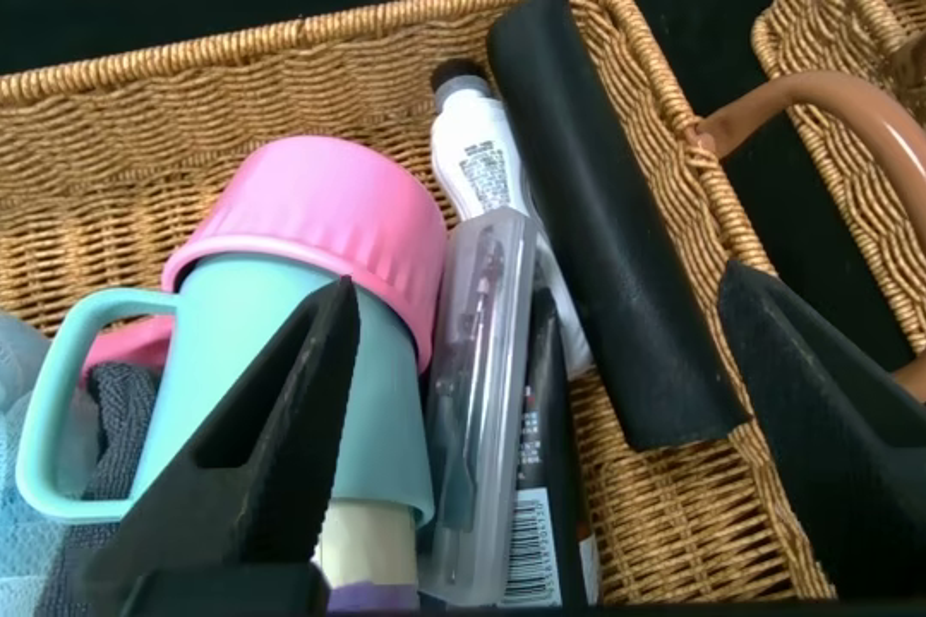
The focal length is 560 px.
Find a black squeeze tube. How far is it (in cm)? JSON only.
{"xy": [666, 377], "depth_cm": 17.1}
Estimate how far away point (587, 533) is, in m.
0.171
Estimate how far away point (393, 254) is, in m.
0.168
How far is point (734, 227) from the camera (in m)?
0.193
